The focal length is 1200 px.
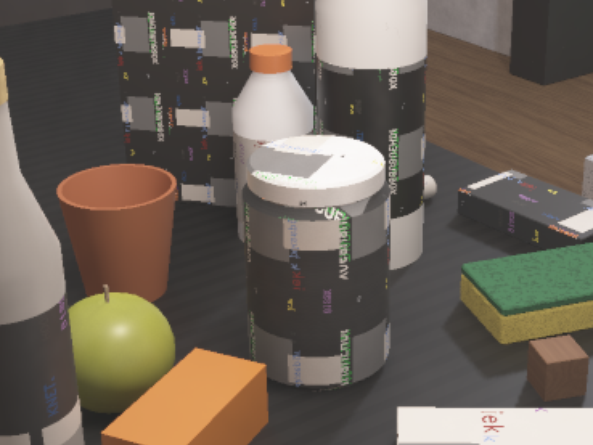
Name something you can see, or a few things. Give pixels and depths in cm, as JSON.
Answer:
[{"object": "bottle", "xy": [4, 310], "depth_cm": 56.4}, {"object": "sponge", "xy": [552, 293], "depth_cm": 76.2}]

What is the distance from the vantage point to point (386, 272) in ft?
2.32

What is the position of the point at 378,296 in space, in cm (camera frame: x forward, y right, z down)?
(70.4, 4.8, 4.3)

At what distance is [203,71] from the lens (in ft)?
3.03

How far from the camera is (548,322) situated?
76.0cm

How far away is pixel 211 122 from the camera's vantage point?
0.94m

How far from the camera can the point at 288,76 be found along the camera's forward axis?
0.86 m

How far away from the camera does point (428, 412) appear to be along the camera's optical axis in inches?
25.87

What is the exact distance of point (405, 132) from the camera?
820 mm

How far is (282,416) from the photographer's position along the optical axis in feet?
2.28

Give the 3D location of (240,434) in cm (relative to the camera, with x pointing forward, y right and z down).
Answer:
(66.0, -3.1, 11.6)
